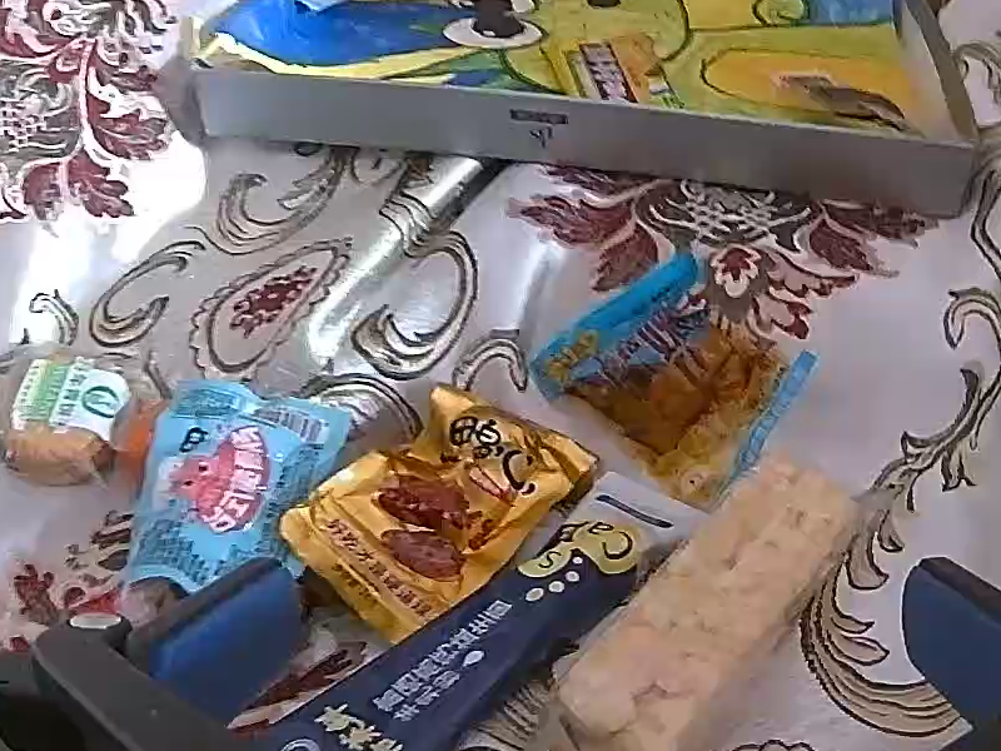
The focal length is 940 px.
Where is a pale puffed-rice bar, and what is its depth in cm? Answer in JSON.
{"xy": [703, 643], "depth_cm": 23.5}
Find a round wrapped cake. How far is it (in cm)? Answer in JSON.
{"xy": [59, 418], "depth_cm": 29.8}
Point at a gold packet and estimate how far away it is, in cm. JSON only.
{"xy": [428, 518], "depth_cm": 29.5}
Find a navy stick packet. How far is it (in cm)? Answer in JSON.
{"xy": [453, 669], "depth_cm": 24.2}
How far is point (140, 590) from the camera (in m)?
0.25
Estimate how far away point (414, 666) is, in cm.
24.3
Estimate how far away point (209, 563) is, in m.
0.26
